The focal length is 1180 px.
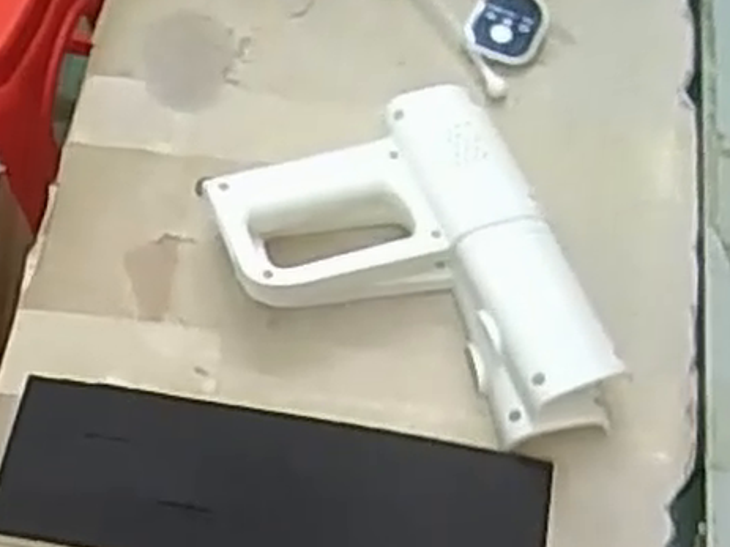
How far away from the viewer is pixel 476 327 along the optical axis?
0.676 metres

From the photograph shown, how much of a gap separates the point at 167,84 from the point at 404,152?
206 millimetres

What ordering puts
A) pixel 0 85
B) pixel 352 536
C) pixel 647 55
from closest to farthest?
pixel 352 536, pixel 647 55, pixel 0 85

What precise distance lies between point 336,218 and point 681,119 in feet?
0.792

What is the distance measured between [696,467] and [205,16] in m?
0.446

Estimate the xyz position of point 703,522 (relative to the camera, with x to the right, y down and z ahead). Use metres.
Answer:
(0.186, 0.137, 0.657)

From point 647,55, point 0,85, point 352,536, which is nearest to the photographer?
point 352,536

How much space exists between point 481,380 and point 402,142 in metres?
0.148

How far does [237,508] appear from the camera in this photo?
2.168 ft

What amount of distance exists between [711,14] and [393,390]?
350 mm

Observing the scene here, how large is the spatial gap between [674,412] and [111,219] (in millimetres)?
365

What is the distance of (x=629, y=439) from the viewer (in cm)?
66.8

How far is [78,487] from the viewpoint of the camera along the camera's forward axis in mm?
669

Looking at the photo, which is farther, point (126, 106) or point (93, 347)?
point (126, 106)

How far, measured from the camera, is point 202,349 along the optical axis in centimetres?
70.9

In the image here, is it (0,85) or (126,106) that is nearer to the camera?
(126,106)

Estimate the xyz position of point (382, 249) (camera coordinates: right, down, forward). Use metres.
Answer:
(0.010, -0.014, 0.688)

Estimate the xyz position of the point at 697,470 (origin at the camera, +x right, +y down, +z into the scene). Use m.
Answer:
(0.185, 0.110, 0.666)

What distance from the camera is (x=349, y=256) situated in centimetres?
68.8

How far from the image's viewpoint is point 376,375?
2.244 ft

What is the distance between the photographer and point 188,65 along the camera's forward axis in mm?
817

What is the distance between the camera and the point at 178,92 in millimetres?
811

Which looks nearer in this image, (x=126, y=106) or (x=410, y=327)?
(x=410, y=327)
